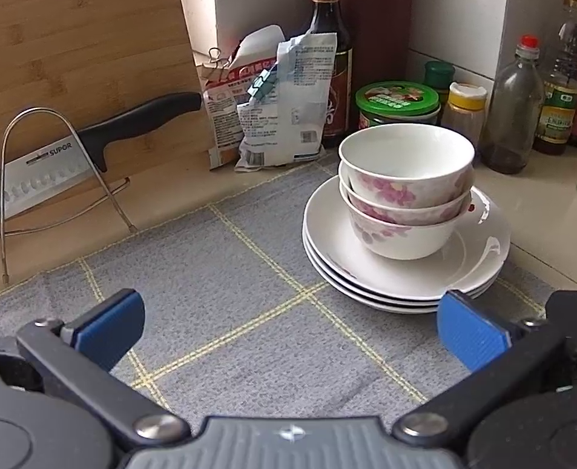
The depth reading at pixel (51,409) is 6 cm.
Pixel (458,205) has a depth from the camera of 32 cm.
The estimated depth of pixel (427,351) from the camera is 32 cm.
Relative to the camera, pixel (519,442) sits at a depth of 5 cm.
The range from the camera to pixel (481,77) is 51 cm.
